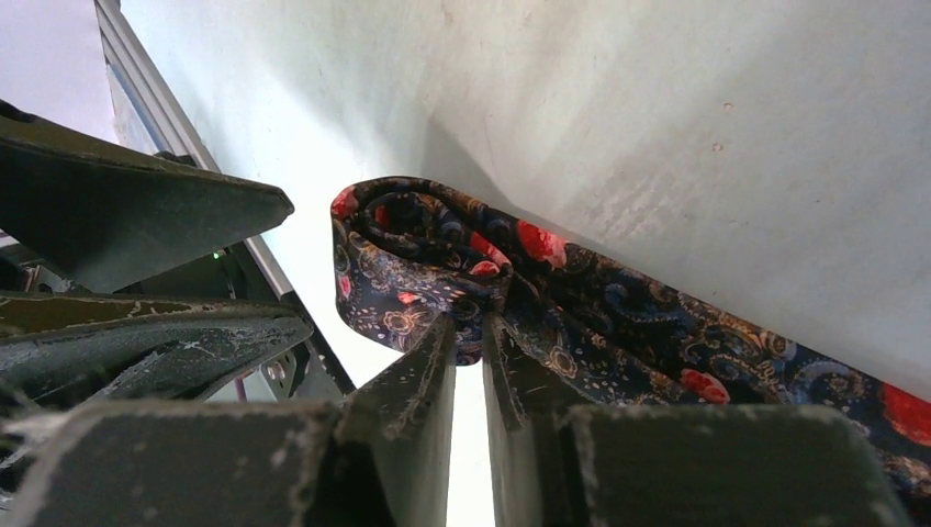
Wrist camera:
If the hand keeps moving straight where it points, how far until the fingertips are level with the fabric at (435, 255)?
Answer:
Around 1.5 cm to go.
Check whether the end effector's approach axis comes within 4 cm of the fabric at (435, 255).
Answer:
yes
